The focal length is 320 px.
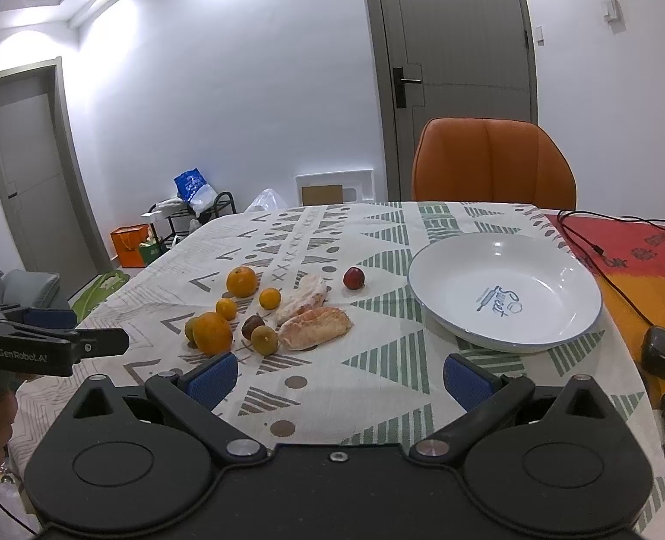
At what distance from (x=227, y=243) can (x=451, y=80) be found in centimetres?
152.0

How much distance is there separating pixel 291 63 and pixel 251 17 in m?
0.425

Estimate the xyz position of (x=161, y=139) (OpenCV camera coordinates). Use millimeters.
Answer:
(-1196, -916, 1894)

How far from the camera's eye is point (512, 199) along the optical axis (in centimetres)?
77.9

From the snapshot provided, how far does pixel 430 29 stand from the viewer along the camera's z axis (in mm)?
1288

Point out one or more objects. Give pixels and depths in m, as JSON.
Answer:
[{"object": "orange padded chair", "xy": [494, 165], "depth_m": 0.777}, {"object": "empty white shallow bowl", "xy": [507, 291], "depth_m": 0.315}]

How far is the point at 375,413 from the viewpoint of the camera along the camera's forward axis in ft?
0.713

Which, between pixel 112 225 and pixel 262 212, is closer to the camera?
pixel 262 212

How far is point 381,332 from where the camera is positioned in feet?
0.976

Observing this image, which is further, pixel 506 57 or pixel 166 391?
pixel 506 57

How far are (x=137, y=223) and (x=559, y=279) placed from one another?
2716 millimetres

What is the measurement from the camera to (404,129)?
1.604m

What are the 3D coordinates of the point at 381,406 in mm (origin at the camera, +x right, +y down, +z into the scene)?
(36, 102, 222)

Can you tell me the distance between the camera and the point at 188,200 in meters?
1.849

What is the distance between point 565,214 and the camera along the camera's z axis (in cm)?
50.2

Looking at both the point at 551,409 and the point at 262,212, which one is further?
the point at 262,212

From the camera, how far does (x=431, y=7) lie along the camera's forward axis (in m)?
1.218

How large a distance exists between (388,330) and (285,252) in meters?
0.230
